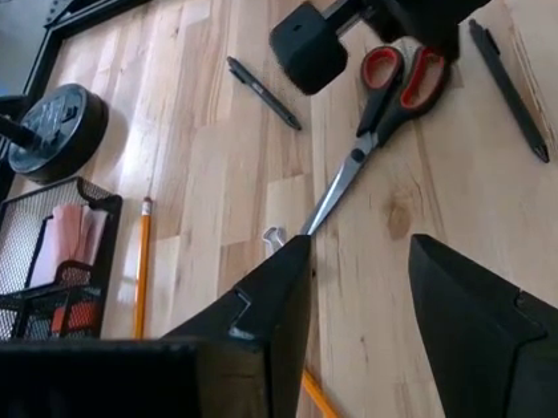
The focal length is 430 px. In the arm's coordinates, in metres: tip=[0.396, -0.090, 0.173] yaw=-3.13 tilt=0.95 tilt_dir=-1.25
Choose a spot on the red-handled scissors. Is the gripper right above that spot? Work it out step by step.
Red-handled scissors: pixel (387, 97)
Where the gripper would land: (469, 362)
Error right in the picture: about -0.032 m
Error up in the picture: about 0.206 m
Picture right, in the arm's axes = (cos(yaw), sin(yaw)) = (cos(-3.13), sin(-3.13)) = (-1.000, -0.012)
Picture up, in the arm's axes = (-sin(yaw), cos(yaw)) = (0.012, -1.000)
Move = error right * picture right + error up * picture up = -0.032 * (-1.000, -0.012) + 0.206 * (0.012, -1.000) = (0.034, -0.206) m
Goal = tip + move = (0.396, -0.090) + (0.034, -0.206) = (0.430, -0.296) m
Distance to move = sqrt(0.034^2 + (-0.206)^2) = 0.209 m
Lined up (within 0.02 m)? 0.209 >= 0.02, so no
